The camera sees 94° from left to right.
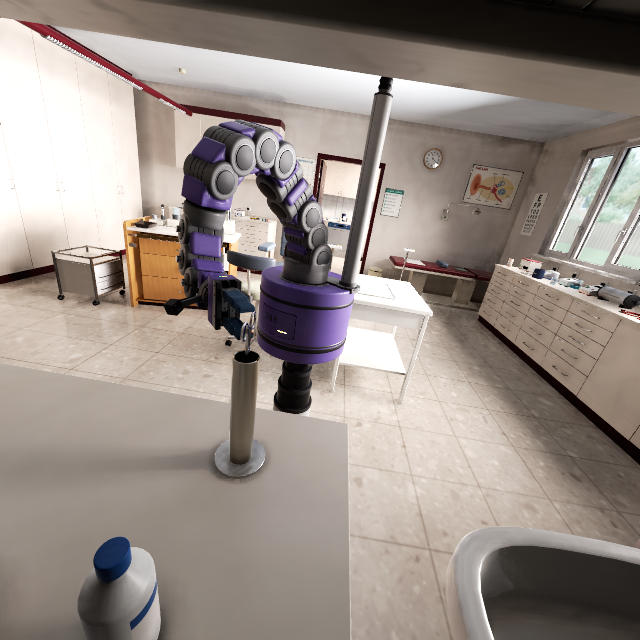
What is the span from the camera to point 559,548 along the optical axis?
48.8 centimetres

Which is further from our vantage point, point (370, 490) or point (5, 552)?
point (370, 490)

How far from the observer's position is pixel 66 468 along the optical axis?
52.1 centimetres

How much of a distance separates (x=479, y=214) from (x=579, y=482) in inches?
174.97

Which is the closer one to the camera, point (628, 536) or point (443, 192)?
point (628, 536)

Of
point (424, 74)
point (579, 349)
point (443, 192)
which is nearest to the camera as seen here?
point (424, 74)

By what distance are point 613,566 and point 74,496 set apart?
898mm

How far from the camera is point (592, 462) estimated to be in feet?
6.696

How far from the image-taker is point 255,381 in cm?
51.4

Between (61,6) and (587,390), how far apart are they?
351.6 cm

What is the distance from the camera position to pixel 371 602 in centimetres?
113.6

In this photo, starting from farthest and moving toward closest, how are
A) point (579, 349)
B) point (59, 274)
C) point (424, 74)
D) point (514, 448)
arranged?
point (59, 274) → point (579, 349) → point (514, 448) → point (424, 74)

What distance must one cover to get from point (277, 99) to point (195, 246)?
518.1cm

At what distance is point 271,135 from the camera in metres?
0.653

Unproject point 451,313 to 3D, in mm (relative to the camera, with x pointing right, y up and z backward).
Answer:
(2132, 105, -4766)

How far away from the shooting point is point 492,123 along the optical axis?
162.68 inches

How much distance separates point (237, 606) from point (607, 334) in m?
3.256

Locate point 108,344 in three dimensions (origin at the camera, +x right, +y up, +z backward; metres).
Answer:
(-1.791, -0.207, -2.490)

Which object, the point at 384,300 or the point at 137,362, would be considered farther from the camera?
the point at 137,362

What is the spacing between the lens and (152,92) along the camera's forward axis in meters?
3.443

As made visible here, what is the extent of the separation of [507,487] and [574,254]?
11.540 ft

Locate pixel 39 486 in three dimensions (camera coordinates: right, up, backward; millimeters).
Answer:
(-464, -275, -486)

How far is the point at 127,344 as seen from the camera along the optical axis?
8.310 feet
